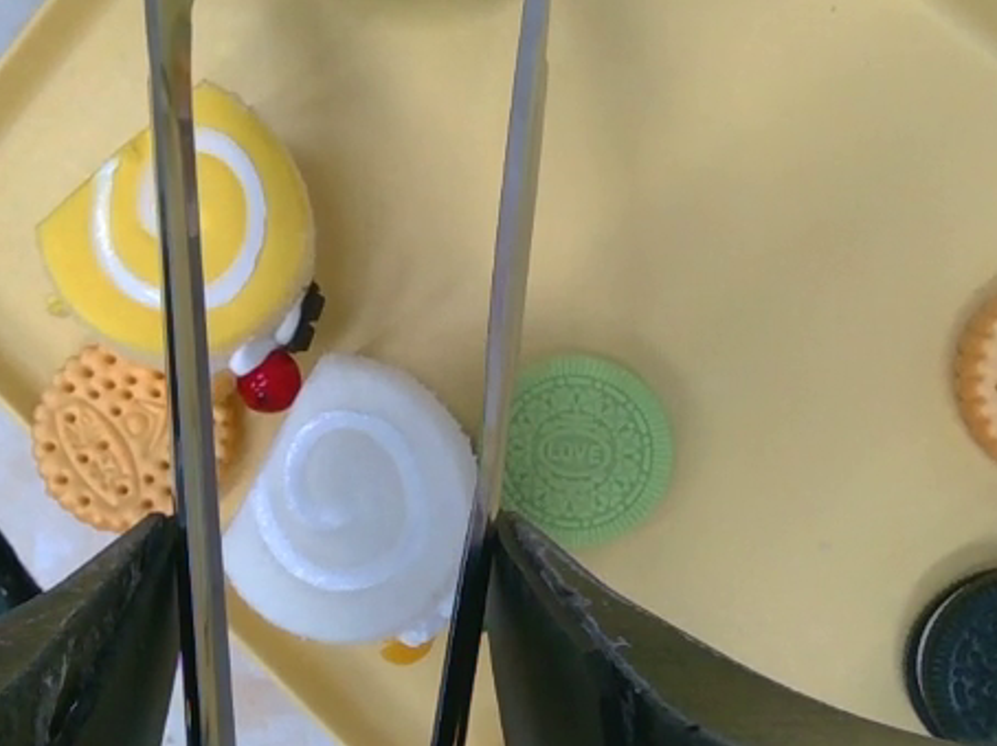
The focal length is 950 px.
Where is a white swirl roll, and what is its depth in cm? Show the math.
Location: (352, 494)
Opposite edges: (320, 640), (388, 368)
Size in pixels = √((388 - 320)² + (640 - 368)²) = 280 px
Real size ≈ 6.0 cm
Distance = focal length · real size / size in pixels = 950 · 6.0 / 280 = 20.4 cm
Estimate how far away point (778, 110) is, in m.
0.213
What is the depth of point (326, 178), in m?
0.232
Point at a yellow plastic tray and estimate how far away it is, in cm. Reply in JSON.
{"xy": [835, 154], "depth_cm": 21.1}
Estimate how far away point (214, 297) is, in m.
0.199
